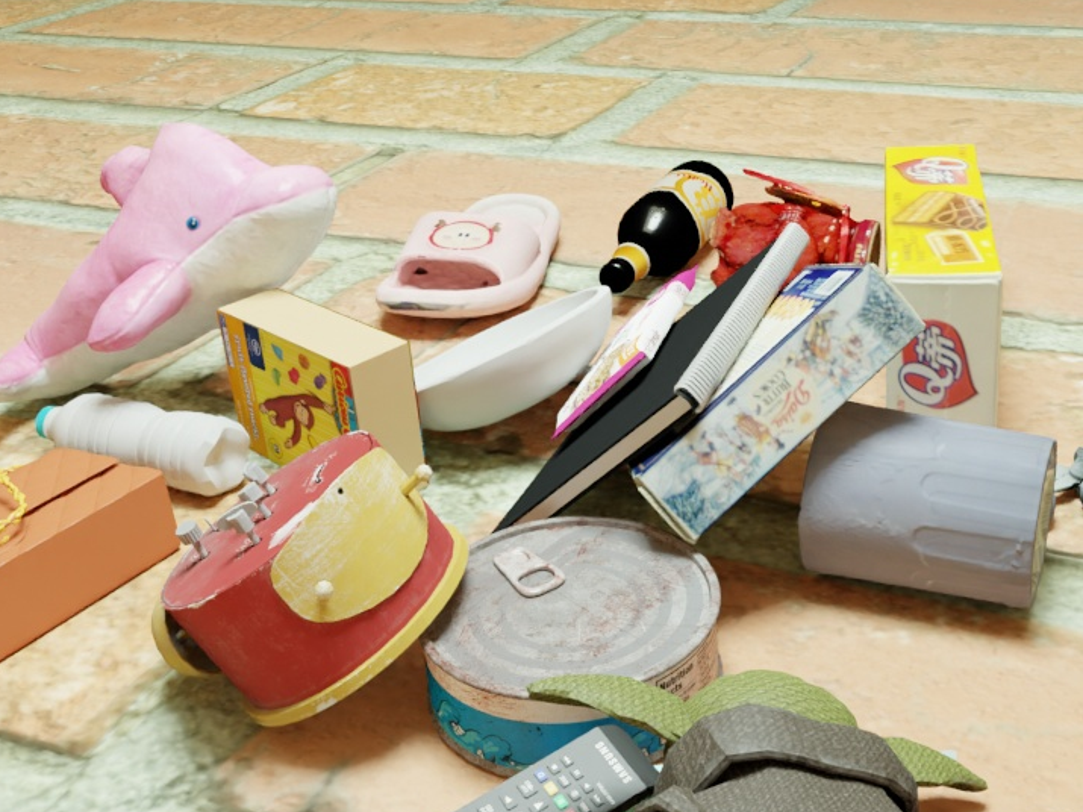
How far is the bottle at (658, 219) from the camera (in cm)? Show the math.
Edge pixels: (604, 286), (720, 169)
Physical span ≈ 12.1 cm
Span in the image = sqrt((720 - 604)^2 + (286 - 169)^2) = 165 px
Focal length ≈ 1390 px
Depth = focal length * physical span / span in the image = 1390 * 12.1 / 165 = 101.9 cm
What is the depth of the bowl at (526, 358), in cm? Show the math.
Edge pixels: (419, 409), (611, 320)
Physical span ≈ 12.4 cm
Span in the image = sqrt((611 - 419)^2 + (409 - 320)^2) = 212 px
Depth = focal length * physical span / span in the image = 1390 * 12.4 / 212 = 81.3 cm
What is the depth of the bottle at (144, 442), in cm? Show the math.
Edge pixels: (34, 419), (246, 467)
Physical span ≈ 12.4 cm
Span in the image = sqrt((246 - 34)^2 + (467 - 419)^2) = 217 px
Depth = focal length * physical span / span in the image = 1390 * 12.4 / 217 = 79.4 cm
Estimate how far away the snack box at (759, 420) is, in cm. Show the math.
Edge pixels: (646, 499), (887, 277)
Physical span ≈ 16.1 cm
Span in the image = sqrt((887 - 646)^2 + (499 - 277)^2) = 328 px
Depth = focal length * physical span / span in the image = 1390 * 16.1 / 328 = 68.2 cm
